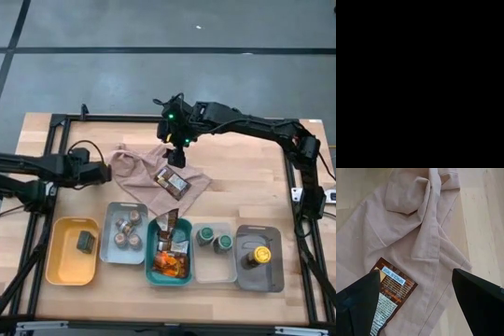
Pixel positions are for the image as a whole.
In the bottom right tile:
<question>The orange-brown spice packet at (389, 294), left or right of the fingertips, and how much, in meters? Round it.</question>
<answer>That's 0.03m left.</answer>
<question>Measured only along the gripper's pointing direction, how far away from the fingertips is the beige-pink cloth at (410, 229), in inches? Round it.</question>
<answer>6in along the approach axis.</answer>
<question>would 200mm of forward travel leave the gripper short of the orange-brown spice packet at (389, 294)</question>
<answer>no</answer>
